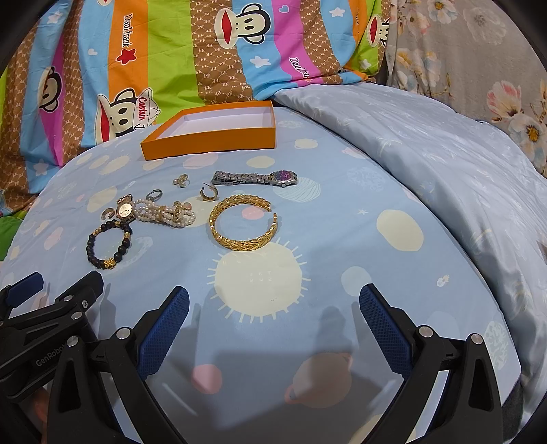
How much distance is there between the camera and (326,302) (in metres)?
0.131

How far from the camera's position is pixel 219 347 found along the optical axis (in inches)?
4.32

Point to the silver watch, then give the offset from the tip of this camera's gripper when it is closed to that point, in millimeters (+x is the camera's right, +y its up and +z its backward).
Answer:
(255, 178), offset (-22, 92, -93)

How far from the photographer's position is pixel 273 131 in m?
0.264

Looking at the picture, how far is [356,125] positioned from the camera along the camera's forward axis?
289 mm

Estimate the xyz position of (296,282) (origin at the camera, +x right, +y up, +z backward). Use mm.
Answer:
(14, -36, -141)

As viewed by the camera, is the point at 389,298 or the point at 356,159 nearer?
the point at 389,298

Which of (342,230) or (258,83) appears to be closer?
(342,230)

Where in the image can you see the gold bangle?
[243,222]

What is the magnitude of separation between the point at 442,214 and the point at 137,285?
0.300 m

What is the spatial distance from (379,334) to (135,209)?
225mm

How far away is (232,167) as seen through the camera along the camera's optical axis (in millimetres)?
246

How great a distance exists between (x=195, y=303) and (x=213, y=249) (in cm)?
4.7

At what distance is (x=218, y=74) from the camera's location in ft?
1.562

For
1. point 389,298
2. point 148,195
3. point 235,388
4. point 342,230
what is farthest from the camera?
point 148,195

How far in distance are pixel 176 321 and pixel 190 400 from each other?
5.2 cm

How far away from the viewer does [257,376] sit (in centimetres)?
9.9

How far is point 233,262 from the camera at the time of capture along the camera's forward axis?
15.2cm

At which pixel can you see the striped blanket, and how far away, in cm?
(144, 106), 44.9 cm

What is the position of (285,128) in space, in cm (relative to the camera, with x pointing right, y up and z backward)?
(1.9, 17.9, -34.7)
